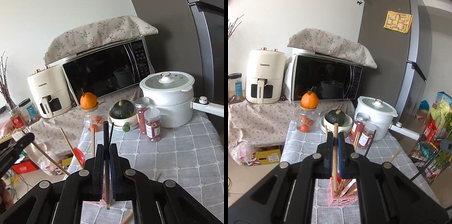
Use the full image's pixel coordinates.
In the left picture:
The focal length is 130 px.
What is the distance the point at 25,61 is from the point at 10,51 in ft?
0.600

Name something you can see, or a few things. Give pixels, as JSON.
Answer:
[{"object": "black chopstick", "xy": [106, 135]}]

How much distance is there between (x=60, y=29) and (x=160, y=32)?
2.262 feet

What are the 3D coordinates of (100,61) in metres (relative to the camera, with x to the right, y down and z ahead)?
(-0.058, -0.257, 0.614)

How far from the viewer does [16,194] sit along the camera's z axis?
69.6 centimetres

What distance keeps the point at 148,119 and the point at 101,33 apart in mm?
456

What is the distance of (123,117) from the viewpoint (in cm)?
55.5

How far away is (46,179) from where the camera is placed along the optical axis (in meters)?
0.804

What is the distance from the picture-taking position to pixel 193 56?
0.508m

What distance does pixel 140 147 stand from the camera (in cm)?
46.7

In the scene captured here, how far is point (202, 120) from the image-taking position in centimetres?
45.9

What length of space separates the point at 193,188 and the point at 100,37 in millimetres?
701

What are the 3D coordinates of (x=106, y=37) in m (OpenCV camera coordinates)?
(-0.024, -0.366, 0.556)

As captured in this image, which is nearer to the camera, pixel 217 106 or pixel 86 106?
pixel 217 106

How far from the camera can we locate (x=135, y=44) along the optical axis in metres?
0.610

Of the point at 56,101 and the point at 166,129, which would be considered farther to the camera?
the point at 56,101

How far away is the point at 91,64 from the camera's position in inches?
24.08

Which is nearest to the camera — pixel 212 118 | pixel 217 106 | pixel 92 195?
pixel 92 195
